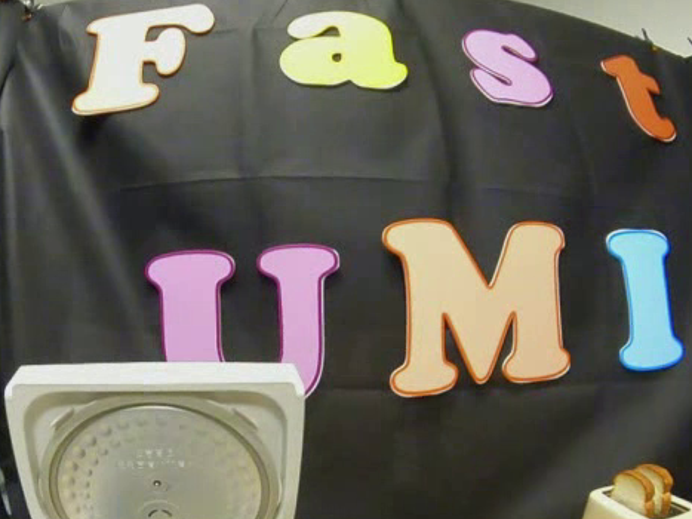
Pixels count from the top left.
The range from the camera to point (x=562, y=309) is 0.795 metres.
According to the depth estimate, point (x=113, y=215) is 0.735 metres from the camera.
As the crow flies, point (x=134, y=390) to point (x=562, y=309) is 0.740 metres.
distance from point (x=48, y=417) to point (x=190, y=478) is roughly 0.123 metres
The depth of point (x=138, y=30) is 0.832 metres.
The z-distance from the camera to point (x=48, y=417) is 0.278 metres.
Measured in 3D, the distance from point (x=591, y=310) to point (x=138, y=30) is 1.077 metres.
